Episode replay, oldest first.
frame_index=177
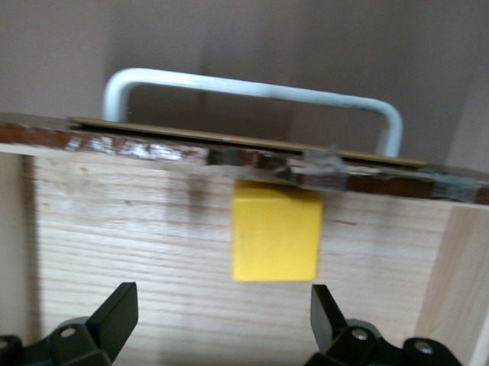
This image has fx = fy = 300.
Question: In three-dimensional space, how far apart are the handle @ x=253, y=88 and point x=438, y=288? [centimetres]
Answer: 20.0

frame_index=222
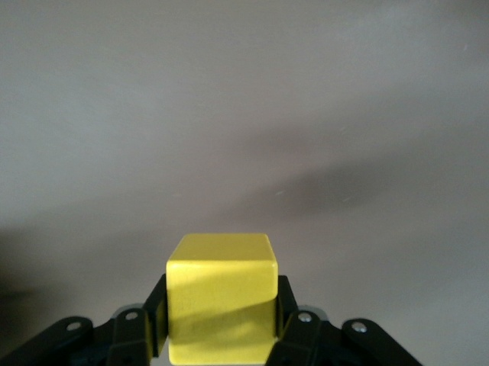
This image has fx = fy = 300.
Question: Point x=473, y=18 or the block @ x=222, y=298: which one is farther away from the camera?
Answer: point x=473, y=18

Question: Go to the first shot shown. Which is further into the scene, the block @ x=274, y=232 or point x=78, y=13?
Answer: point x=78, y=13

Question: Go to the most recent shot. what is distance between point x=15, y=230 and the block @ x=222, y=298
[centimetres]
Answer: 37.0

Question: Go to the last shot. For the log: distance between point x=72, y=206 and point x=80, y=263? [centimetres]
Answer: 7.9

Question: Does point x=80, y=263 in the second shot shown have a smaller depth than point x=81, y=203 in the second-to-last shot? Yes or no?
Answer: No.

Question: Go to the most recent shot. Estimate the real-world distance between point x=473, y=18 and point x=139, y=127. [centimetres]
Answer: 41.5

